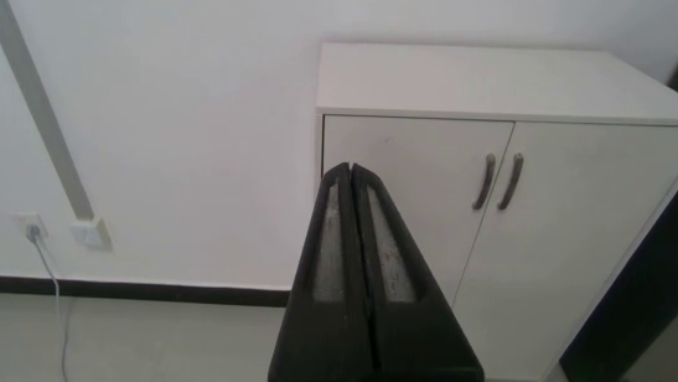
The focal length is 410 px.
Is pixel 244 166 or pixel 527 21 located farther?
pixel 244 166

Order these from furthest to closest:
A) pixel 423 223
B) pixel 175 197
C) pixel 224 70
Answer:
1. pixel 175 197
2. pixel 224 70
3. pixel 423 223

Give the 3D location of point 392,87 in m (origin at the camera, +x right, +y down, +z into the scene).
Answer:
(0.068, -0.134, 0.534)

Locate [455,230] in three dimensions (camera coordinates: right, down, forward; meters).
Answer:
(0.169, 0.057, 0.607)

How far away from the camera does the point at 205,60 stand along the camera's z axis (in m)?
0.718

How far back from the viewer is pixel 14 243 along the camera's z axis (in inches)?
38.93

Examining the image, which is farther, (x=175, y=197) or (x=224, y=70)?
(x=175, y=197)

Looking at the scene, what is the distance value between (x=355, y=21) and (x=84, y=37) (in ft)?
1.542

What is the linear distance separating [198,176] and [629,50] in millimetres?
841

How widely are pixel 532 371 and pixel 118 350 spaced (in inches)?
38.02

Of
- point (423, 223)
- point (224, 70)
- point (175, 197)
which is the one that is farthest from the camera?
point (175, 197)

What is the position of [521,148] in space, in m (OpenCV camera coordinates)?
(0.227, -0.053, 0.524)

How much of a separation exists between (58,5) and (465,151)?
2.273ft

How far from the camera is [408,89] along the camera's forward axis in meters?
0.529

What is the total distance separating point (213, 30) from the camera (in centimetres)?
68.8

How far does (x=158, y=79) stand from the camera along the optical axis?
738mm

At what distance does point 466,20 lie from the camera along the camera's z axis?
69.2 centimetres

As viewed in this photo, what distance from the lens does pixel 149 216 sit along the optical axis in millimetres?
935

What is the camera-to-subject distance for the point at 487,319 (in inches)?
29.04

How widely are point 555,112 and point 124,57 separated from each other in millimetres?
691

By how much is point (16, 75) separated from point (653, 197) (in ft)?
3.415

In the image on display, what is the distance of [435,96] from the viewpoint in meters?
0.519

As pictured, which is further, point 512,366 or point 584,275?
point 512,366
